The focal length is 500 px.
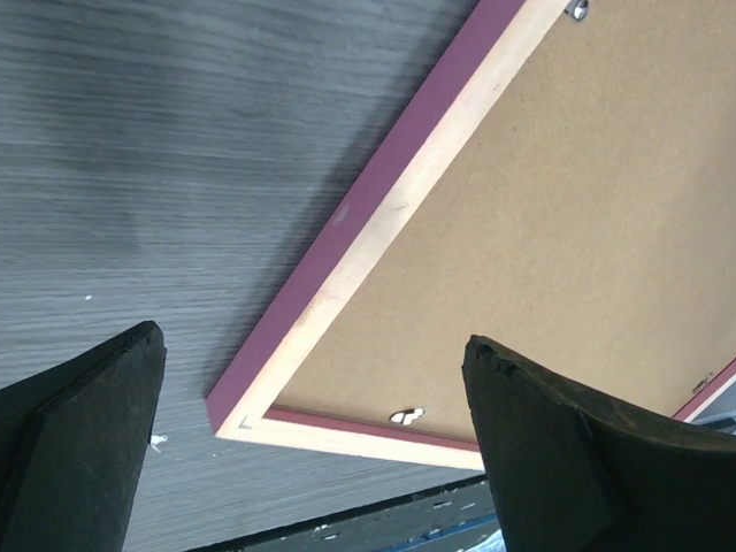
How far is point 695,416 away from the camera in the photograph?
503mm

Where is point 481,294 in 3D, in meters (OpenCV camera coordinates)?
(0.055, 0.009, 0.251)

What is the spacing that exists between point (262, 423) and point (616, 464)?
16.8cm

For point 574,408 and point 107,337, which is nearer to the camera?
point 574,408

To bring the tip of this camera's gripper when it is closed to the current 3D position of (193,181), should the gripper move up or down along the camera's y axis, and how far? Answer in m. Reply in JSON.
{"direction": "up", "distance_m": 0.049}

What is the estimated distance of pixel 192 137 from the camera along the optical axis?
0.490 feet

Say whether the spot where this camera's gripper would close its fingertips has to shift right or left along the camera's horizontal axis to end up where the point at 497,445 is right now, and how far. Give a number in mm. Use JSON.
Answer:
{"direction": "right", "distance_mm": 47}

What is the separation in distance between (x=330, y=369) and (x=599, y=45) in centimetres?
17.2

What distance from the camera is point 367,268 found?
0.192 meters

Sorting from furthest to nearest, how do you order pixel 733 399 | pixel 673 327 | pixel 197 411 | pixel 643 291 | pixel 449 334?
pixel 733 399, pixel 673 327, pixel 643 291, pixel 449 334, pixel 197 411

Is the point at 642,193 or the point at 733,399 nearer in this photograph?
the point at 642,193

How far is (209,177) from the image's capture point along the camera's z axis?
6.26 inches

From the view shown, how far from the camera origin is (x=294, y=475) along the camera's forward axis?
0.278 meters

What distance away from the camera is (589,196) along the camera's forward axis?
0.805 ft

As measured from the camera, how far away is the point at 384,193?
17.7 centimetres

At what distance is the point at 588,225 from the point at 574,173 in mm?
39

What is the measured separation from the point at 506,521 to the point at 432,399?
0.559ft

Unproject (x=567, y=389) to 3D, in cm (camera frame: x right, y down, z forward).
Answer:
(3.9, 2.2, 10.1)

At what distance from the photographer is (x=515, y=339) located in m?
0.289

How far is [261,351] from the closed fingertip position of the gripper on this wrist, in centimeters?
5.8

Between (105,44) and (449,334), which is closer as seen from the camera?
(105,44)

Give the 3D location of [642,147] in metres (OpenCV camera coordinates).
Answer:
(0.128, -0.060, 0.243)

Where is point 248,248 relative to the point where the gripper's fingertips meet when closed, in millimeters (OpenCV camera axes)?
(-28, -29, 33)

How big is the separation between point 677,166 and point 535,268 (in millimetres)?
89

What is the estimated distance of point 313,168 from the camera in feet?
0.574

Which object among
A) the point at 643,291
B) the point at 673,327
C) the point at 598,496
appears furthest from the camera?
the point at 673,327

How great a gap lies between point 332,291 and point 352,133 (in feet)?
0.193
